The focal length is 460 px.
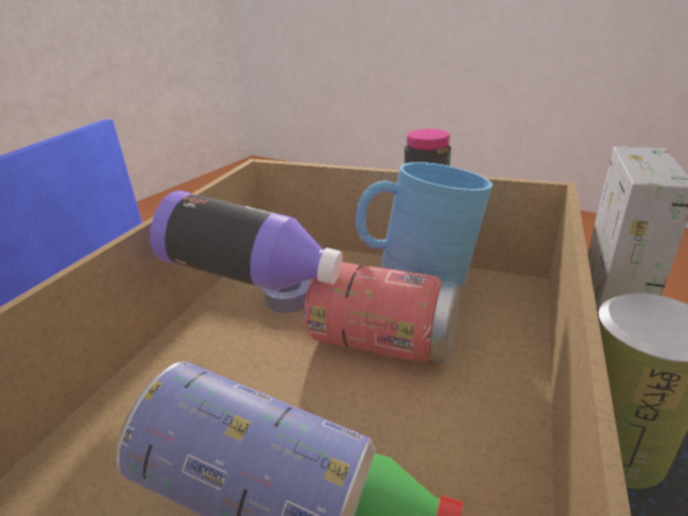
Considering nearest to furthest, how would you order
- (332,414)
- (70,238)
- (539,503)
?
(539,503), (332,414), (70,238)

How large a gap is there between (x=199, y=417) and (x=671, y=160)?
0.39 metres

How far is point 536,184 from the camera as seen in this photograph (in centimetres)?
50.4

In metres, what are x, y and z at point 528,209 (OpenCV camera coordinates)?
(0.207, -0.055, 0.521)

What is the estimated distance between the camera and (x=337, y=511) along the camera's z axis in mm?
207

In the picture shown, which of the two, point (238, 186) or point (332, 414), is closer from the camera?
point (332, 414)

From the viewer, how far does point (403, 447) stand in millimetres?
355

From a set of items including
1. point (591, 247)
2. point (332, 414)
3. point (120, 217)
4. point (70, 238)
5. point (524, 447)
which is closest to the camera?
point (524, 447)

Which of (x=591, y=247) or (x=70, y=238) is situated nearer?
(x=591, y=247)

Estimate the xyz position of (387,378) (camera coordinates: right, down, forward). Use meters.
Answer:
(0.039, 0.109, 0.419)

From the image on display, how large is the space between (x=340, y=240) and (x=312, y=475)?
434mm

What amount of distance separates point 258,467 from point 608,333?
0.721 feet

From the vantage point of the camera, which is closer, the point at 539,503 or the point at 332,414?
the point at 539,503

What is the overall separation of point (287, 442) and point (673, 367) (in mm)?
219

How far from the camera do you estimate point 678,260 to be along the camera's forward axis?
2326mm

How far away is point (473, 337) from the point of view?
0.46 meters

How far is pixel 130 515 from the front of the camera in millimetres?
318

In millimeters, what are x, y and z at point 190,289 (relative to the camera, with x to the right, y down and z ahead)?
(-175, 36, 531)

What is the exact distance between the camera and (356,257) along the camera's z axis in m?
0.62

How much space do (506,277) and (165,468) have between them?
442 millimetres

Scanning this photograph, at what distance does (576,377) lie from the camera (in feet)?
0.96

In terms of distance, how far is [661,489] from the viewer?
318 millimetres

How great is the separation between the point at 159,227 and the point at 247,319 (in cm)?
14.5
